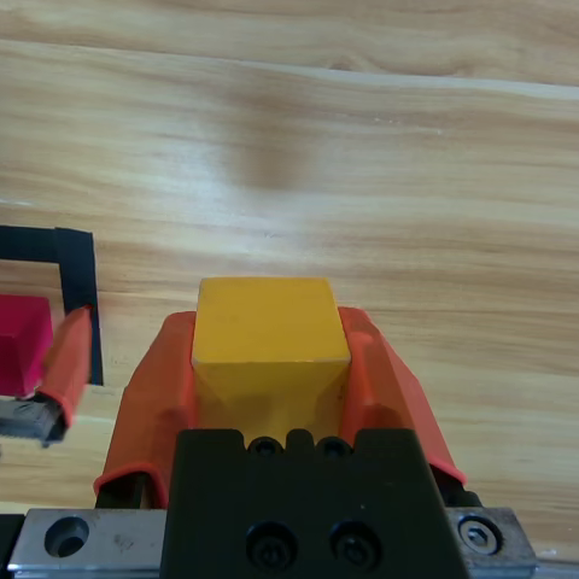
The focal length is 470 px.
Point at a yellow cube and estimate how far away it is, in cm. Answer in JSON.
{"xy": [272, 356], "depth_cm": 11.7}
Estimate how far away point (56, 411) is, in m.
0.213
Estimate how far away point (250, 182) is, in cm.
23.3
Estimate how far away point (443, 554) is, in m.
0.063
